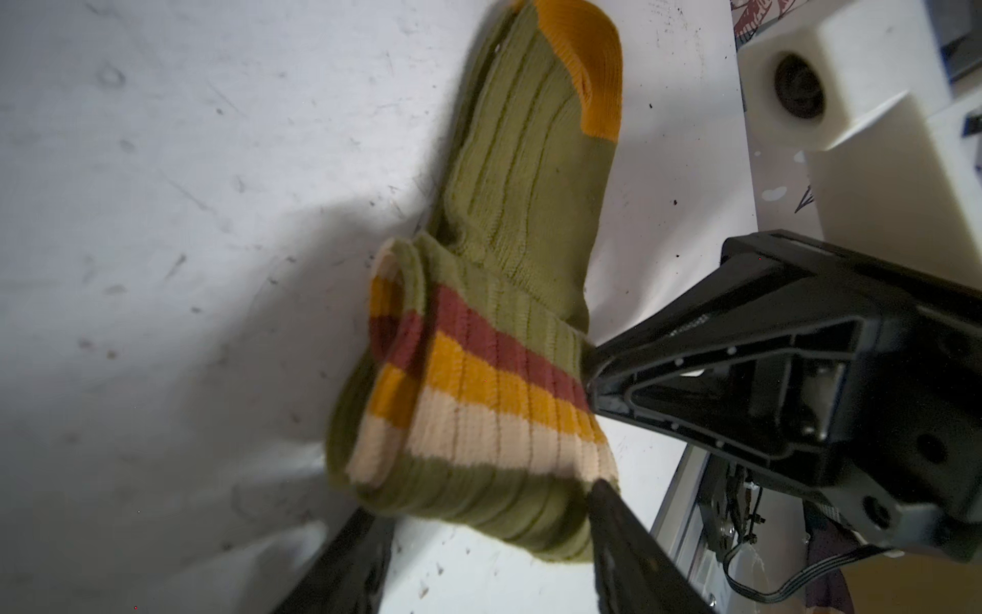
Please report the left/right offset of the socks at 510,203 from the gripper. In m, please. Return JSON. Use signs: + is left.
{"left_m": -0.009}

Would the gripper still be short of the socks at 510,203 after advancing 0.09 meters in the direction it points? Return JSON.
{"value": false}

